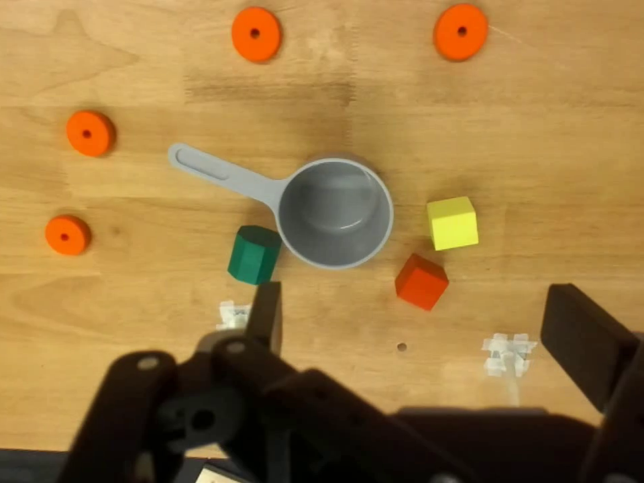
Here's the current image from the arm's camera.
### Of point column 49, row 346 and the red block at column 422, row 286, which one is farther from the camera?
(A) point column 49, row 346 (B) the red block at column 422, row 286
A

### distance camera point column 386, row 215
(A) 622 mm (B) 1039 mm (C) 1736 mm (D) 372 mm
D

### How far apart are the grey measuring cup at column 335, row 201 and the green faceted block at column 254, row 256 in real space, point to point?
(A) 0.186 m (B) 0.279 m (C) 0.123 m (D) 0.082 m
D

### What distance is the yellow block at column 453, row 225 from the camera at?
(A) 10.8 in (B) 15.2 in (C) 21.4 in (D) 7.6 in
B

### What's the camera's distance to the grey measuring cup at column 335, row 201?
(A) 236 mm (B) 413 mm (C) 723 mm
B

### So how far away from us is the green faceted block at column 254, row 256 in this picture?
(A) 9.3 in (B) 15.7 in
B

